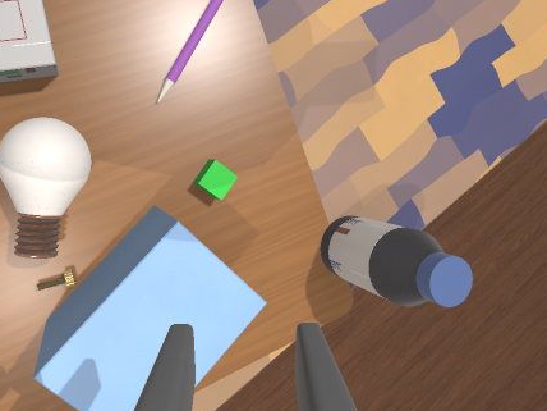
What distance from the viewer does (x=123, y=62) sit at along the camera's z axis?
351mm

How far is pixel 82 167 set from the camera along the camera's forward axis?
30.8 centimetres

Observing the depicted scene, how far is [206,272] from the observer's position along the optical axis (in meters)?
0.281

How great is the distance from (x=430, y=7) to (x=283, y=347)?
11.90 inches

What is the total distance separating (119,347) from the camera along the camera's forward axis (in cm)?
26.8

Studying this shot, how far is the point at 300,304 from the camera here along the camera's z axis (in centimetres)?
41.3

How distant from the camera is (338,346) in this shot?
1493mm

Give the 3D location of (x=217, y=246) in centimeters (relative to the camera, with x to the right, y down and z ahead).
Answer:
(-4.1, 3.0, 38.5)

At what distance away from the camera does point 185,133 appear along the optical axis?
0.370 meters

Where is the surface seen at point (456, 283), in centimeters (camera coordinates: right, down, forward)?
(10.7, 4.6, 30.8)

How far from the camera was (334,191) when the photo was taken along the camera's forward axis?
0.416 metres
